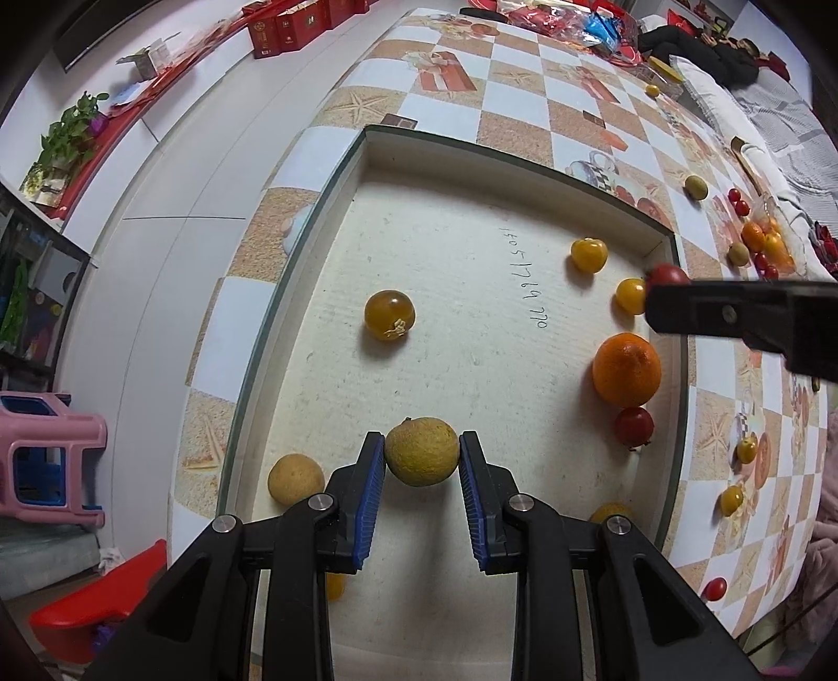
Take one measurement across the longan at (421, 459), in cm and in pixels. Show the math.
Actual size ≈ 2.5 cm
Edge pixels: (420, 417), (423, 486)
Size in pixels = √((423 − 420)² + (486 − 417)²) = 69 px
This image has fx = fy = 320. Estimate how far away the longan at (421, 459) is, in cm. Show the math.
Depth = focal length × actual size ÷ size in pixels = 320 × 2.5 ÷ 69 = 11.6 cm
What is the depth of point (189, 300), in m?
0.738
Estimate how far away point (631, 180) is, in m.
0.209
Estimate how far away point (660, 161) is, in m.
0.224
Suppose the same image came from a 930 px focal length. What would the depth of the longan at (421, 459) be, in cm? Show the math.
Depth = focal length × actual size ÷ size in pixels = 930 × 2.5 ÷ 69 = 33.7 cm
